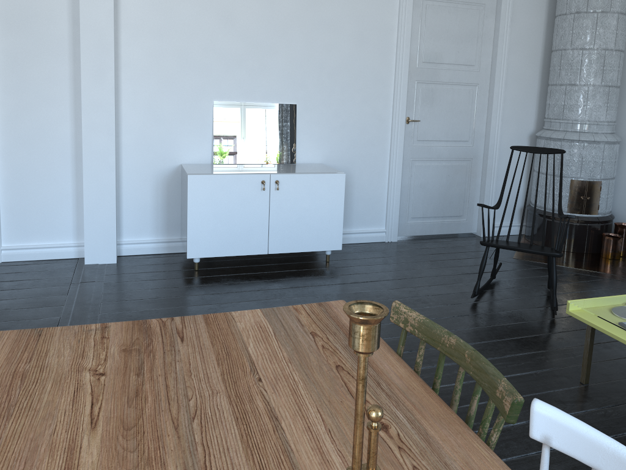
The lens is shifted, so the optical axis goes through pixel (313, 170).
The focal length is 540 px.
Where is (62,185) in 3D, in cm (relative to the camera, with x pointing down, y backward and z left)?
(11, -407, 190)

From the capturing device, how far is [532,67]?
207 inches

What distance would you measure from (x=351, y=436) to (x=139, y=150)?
357 centimetres

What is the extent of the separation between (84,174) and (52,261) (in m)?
0.75

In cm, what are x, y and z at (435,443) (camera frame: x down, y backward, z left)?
(50, -99, -22)

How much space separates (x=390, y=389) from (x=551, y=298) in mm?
2877

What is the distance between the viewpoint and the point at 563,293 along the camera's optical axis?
12.6 ft

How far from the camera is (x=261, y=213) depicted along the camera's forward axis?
4012mm

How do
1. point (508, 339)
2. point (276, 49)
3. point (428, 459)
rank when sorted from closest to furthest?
point (428, 459) < point (508, 339) < point (276, 49)

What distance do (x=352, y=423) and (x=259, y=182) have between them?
9.84 ft

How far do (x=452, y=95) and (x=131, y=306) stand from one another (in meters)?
3.37

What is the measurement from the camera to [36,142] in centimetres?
397

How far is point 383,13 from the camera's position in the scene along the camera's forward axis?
468 centimetres

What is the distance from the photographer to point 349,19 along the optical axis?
4.59m

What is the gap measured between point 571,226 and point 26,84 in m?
4.66

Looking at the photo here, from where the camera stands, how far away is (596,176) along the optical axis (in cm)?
481

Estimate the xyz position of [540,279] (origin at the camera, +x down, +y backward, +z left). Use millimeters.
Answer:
(832, -4130, -1742)

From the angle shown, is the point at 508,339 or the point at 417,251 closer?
the point at 508,339

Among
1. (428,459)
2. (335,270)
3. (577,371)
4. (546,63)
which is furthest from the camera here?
(546,63)

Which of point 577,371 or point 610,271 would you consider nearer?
point 577,371

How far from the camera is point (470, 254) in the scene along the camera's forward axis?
15.5 feet

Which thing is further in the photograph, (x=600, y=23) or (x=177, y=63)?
(x=600, y=23)

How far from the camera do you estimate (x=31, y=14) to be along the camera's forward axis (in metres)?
3.84
